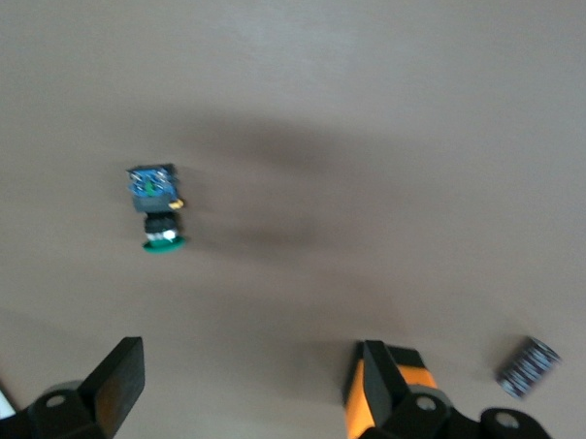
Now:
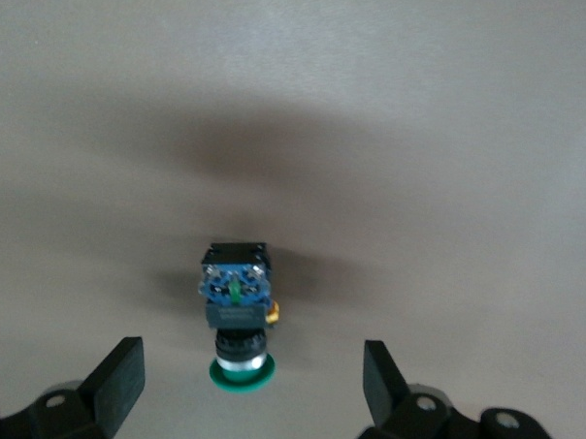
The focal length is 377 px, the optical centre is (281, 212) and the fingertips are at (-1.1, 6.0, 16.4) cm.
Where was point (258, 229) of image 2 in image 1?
[166, 154]
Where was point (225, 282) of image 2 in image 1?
[143, 183]
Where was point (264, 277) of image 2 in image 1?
[166, 178]
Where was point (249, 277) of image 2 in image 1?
[156, 178]
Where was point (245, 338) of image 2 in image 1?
[159, 218]
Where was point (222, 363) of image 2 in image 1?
[148, 236]
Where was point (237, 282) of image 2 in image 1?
[149, 182]
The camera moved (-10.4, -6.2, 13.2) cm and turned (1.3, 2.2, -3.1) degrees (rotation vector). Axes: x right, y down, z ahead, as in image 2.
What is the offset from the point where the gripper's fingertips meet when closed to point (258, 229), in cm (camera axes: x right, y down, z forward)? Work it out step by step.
Same point in image 1: (166, 154)
Lens distortion: small
Without the rotation = (166, 154) rotated by (-1.3, -2.2, 3.1) degrees = (154, 155)
Shift in x = 154 - 258 = -104 px
Pixels from centre = 154 - 281 = -127 px
Depth = (focal length * move right - pixels from centre * move ahead) / shift = (377 * (-10.4) - (-127) * 13.2) / (-104) = (-3920.8 - (-1676.4)) / (-104) = -2244.4 / (-104) = 21.6 cm
Right of the camera = (x - centre x) * depth / focal length = (258 - 281) * 21.6 / 377 = -1.3 cm
Down from the camera = (y - centre y) * depth / focal length = (229 - 212) * 21.6 / 377 = 1.0 cm
From the fingertips = (right, down, depth) - fingertips = (-1.3, 1.0, 21.6) - (-1.1, 6.0, 16.4) = (-0.2, -5.0, 5.2) cm
Between the fingers? no
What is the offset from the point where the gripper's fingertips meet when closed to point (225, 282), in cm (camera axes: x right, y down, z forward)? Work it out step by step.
Same point in image 1: (143, 183)
Lens distortion: small
Without the rotation = (143, 183) rotated by (-1.3, -2.2, 3.1) degrees = (128, 183)
Shift in y = 183 - 282 = -99 px
Pixels from centre = 183 - 212 = -29 px
Depth = (focal length * move down - pixels from centre * move ahead) / shift = (377 * (-6.2) - (-29) * 13.2) / (-99) = (-2337.4 - (-382.8)) / (-99) = -1954.6 / (-99) = 19.7 cm
Right of the camera = (x - centre x) * depth / focal length = (225 - 281) * 19.7 / 377 = -2.9 cm
Down from the camera = (y - centre y) * depth / focal length = (282 - 212) * 19.7 / 377 = 3.7 cm
From the fingertips = (right, down, depth) - fingertips = (-2.9, 3.7, 19.7) - (-1.1, 6.0, 16.4) = (-1.8, -2.3, 3.3) cm
Between the fingers? no
